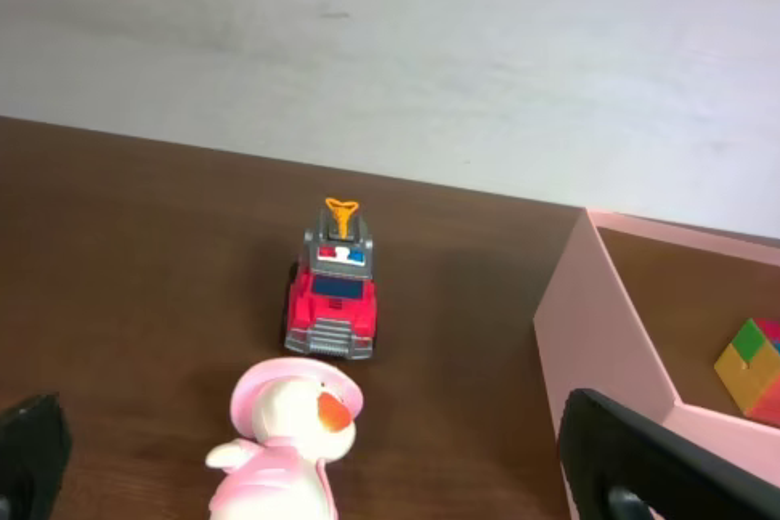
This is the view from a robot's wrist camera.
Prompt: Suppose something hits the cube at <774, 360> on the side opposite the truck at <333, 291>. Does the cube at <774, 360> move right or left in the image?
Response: left

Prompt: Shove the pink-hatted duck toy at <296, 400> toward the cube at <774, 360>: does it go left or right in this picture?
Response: right

